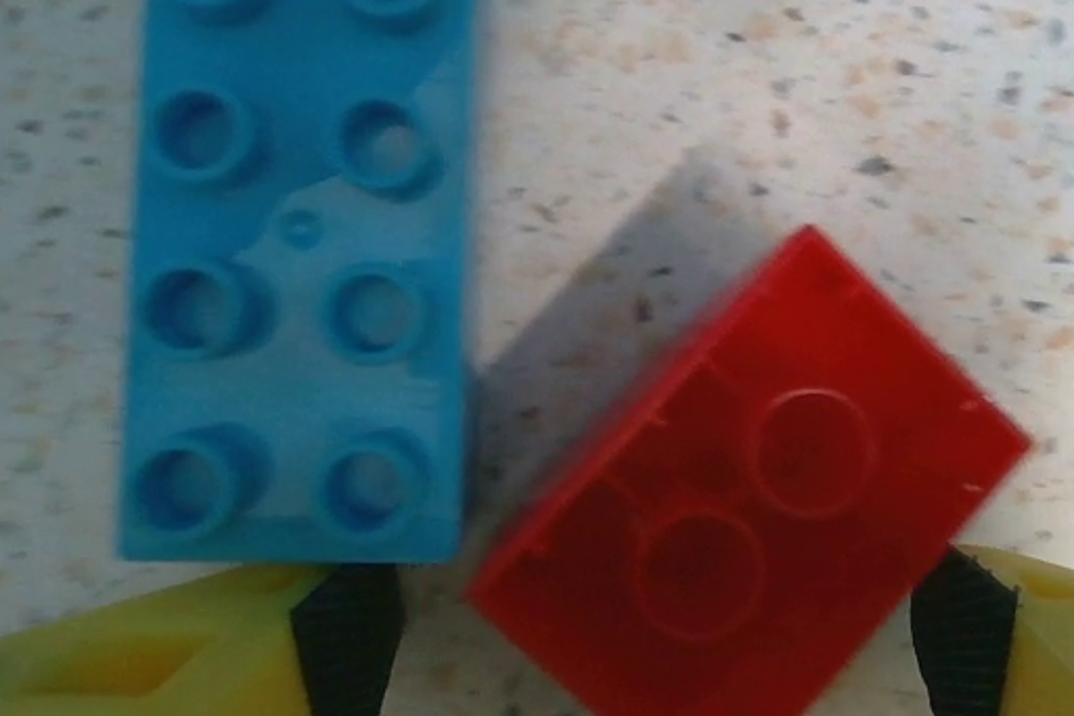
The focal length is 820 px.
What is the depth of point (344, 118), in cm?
7.6
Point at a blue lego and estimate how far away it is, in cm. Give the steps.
Position in the image: (298, 400)
Edges: (135, 227), (468, 243)
Size in pixels = √((468 − 135)² + (243 − 227)²) = 333 px
Actual size ≈ 3.0 cm
Distance from the camera = focal length × actual size ÷ size in pixels = 820 × 3.0 ÷ 333 = 7.4 cm
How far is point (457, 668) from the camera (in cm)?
9.6
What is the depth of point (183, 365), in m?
0.074
